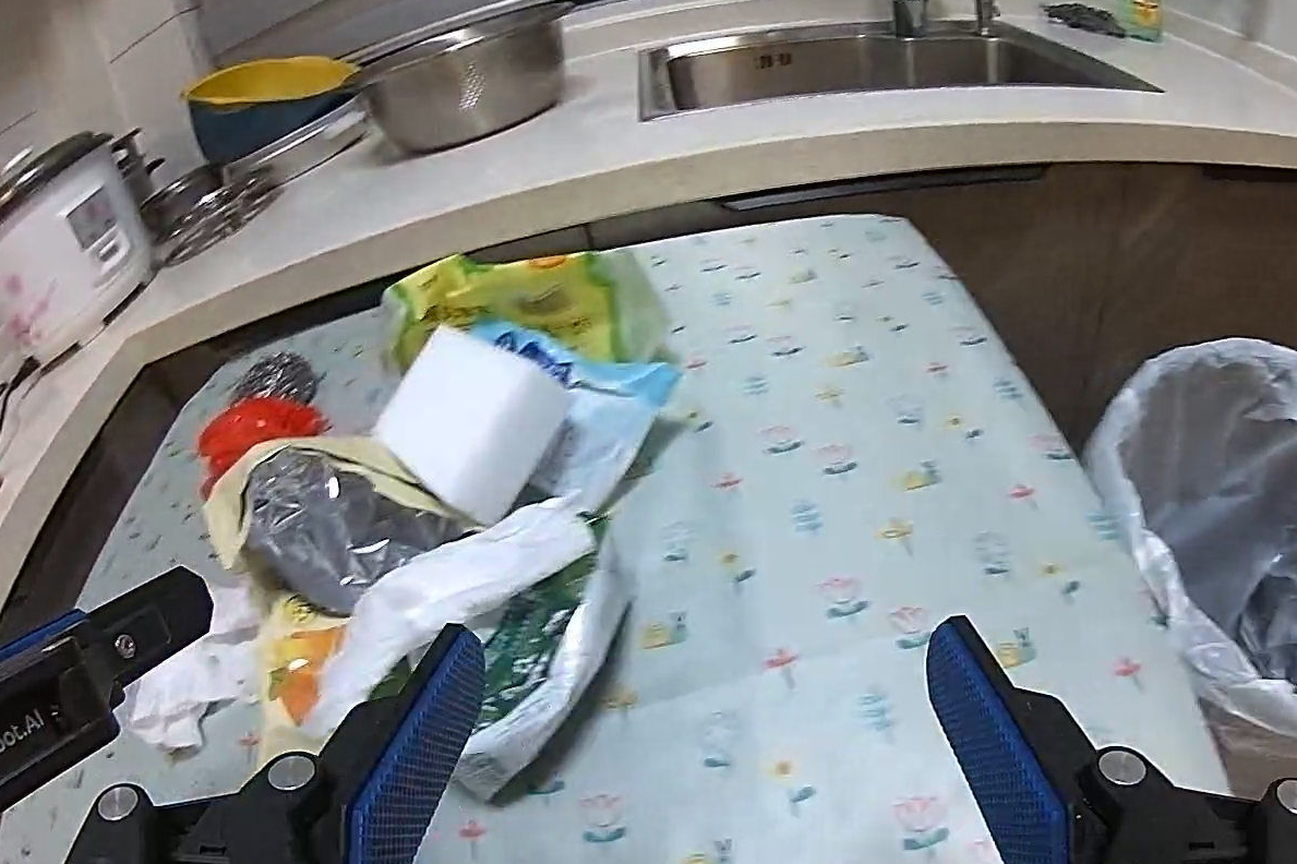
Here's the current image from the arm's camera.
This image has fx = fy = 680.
Teleop here, how wide is the white paper towel located at (x=470, y=420) so I can set the jaws? No need to be exact.

Roughly 7 centimeters

how far away is the white paper towel located at (x=470, y=420) from the camera in this shot
No need to be exact.

Roughly 28 centimeters

